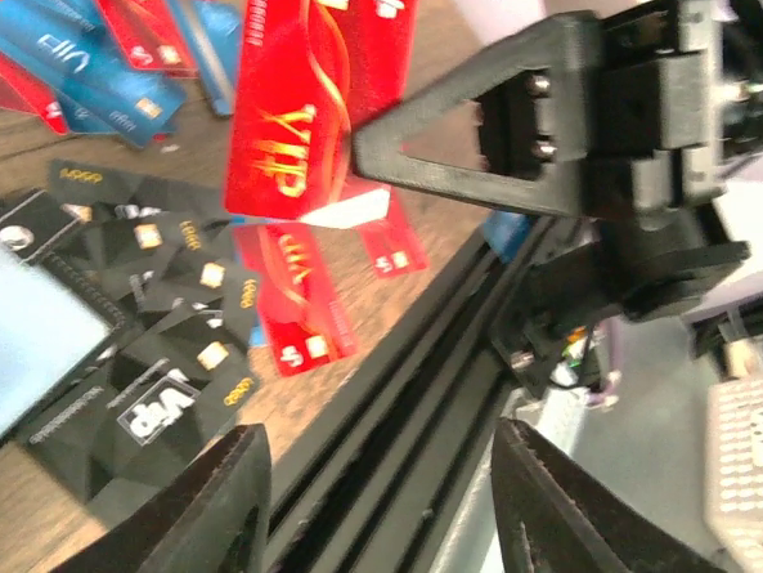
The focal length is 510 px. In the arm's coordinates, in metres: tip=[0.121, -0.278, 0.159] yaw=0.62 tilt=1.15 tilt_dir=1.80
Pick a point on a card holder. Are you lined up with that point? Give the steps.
Card holder: at (36, 322)
Where the gripper would land if it went straight down: (135, 522)
Offset right in the image ≈ -0.054 m
Offset up in the image ≈ 0.062 m
Image right, in the arm's axes = (cos(yaw), sin(yaw)) = (cos(0.62), sin(0.62)) = (0.814, 0.581)
Image up, in the arm's axes = (-sin(yaw), cos(yaw)) = (-0.581, 0.814)
Move = offset right * image right + offset up * image up = -0.054 * (0.814, 0.581) + 0.062 * (-0.581, 0.814) = (-0.080, 0.019) m
Target = tip + move = (0.121, -0.278) + (-0.080, 0.019) = (0.041, -0.259) m
Length of the move = sqrt((-0.080)^2 + 0.019^2) = 0.082 m
Lined up (within 0.02 m)? 0.082 >= 0.02, so no
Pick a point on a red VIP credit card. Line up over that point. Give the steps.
Red VIP credit card: at (328, 18)
Where the gripper would land if it went straight down: (135, 522)
Offset right in the image ≈ -0.017 m (measured parallel to the ground, though from here the point appears right of the landing spot)
Offset up in the image ≈ 0.129 m
Image right, in the arm's axes = (cos(yaw), sin(yaw)) = (cos(0.62), sin(0.62)) = (0.814, 0.581)
Image up, in the arm's axes = (-sin(yaw), cos(yaw)) = (-0.581, 0.814)
Move = offset right * image right + offset up * image up = -0.017 * (0.814, 0.581) + 0.129 * (-0.581, 0.814) = (-0.089, 0.095) m
Target = tip + move = (0.121, -0.278) + (-0.089, 0.095) = (0.032, -0.183) m
Length of the move = sqrt((-0.089)^2 + 0.095^2) = 0.130 m
Already lined up (within 0.02 m)? 0.130 >= 0.02, so no
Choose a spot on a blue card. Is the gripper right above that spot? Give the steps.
Blue card: at (59, 44)
Where the gripper would land if it went straight down: (135, 522)
Offset right in the image ≈ -0.089 m
Offset up in the image ≈ 0.202 m
Image right, in the arm's axes = (cos(yaw), sin(yaw)) = (cos(0.62), sin(0.62)) = (0.814, 0.581)
Image up, in the arm's axes = (-sin(yaw), cos(yaw)) = (-0.581, 0.814)
Move = offset right * image right + offset up * image up = -0.089 * (0.814, 0.581) + 0.202 * (-0.581, 0.814) = (-0.190, 0.113) m
Target = tip + move = (0.121, -0.278) + (-0.190, 0.113) = (-0.069, -0.165) m
Length of the move = sqrt((-0.190)^2 + 0.113^2) = 0.221 m
Lined up (within 0.02 m)? 0.221 >= 0.02, so no
